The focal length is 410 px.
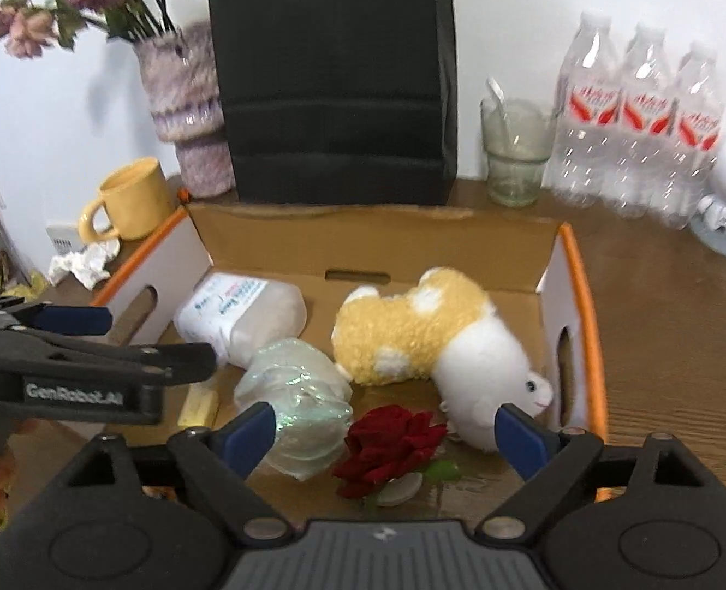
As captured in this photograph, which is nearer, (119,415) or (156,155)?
(119,415)

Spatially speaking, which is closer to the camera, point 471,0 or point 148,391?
point 148,391

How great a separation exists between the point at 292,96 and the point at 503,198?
26.1cm

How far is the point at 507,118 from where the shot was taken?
0.408 meters

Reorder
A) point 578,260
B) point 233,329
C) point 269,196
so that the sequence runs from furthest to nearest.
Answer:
1. point 269,196
2. point 233,329
3. point 578,260

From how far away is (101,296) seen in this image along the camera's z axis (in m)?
0.267

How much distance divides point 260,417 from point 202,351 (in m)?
0.075

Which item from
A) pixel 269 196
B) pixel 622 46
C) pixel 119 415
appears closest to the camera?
pixel 119 415

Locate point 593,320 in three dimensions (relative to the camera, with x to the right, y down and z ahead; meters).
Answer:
(0.125, 0.013, 0.196)

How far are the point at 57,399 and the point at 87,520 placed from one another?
0.283 feet

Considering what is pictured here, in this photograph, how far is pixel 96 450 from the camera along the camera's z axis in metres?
0.073

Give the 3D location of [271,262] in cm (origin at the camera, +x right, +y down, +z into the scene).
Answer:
(-8.6, -3.1, 37.3)

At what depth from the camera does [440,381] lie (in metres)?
0.230

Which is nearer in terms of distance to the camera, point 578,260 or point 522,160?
point 578,260

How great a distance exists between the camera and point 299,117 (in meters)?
0.404

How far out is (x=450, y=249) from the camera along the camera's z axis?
0.312 meters

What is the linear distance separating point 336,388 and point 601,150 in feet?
1.236

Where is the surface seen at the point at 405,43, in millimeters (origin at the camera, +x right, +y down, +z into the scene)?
(35, -227, 315)

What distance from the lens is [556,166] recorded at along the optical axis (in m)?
0.404

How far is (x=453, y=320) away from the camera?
235 millimetres

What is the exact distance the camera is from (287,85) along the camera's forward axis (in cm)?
38.4

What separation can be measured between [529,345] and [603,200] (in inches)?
10.44

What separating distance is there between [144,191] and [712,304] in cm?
65.3
